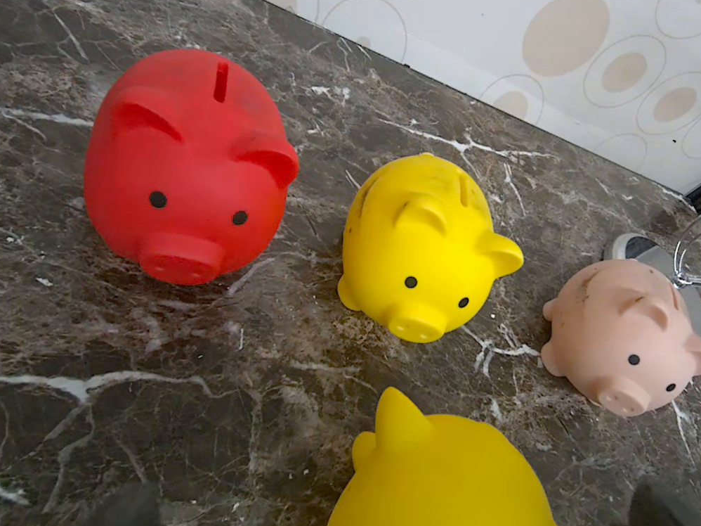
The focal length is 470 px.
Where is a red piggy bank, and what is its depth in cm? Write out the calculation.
Location: (192, 157)
Edges: (151, 275), (227, 60)
Apparent span = sqrt((227 - 151)**2 + (275 - 60)**2) = 228 px
True span ~ 10.9 cm
Distance = focal length * true span / apparent span = 470 * 10.9 / 228 = 22.5 cm
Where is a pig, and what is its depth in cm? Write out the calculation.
Location: (426, 254)
Edges: (358, 193), (478, 309)
Apparent span = sqrt((478 - 358)**2 + (309 - 193)**2) = 167 px
True span ~ 10.2 cm
Distance = focal length * true span / apparent span = 470 * 10.2 / 167 = 28.7 cm
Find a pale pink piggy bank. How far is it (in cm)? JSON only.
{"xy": [628, 351], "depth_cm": 33.9}
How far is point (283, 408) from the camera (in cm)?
27.4
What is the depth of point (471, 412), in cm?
34.1
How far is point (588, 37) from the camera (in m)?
0.590
